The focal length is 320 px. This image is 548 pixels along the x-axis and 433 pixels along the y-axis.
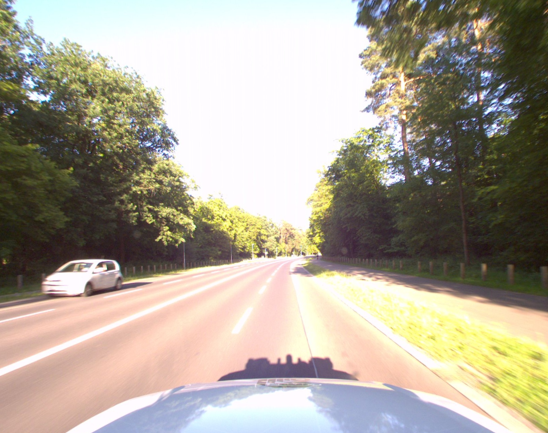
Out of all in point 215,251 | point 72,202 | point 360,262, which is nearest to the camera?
point 72,202

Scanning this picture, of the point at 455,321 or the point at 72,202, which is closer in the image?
the point at 455,321

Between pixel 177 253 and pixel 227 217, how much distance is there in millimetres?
24412

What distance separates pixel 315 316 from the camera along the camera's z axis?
7.69 metres

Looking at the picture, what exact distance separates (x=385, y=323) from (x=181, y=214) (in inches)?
1133

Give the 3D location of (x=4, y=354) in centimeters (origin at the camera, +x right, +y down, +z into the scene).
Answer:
(-438, 221, 510)

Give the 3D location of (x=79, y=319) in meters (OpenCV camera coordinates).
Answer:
(-4.82, 2.54, 7.87)

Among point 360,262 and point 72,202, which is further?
point 360,262

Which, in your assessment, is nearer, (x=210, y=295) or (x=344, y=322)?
(x=344, y=322)

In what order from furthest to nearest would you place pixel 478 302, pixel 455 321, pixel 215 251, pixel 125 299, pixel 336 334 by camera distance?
pixel 215 251
pixel 125 299
pixel 478 302
pixel 455 321
pixel 336 334

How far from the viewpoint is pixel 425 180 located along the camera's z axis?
21.4 m

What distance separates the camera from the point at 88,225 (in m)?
27.5

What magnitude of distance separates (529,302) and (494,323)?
305 cm

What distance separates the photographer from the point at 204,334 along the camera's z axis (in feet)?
19.8

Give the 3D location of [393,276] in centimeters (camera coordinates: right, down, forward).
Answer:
(694, 348, 1844)

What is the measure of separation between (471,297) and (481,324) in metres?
4.11

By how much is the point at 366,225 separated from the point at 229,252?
1968 inches

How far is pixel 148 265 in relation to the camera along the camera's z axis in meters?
33.7

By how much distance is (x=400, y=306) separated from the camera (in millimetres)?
7997

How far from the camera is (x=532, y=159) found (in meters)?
12.0

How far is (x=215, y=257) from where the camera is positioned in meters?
69.3

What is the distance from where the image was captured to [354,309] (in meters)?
8.58

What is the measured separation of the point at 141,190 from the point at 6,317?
22398 millimetres
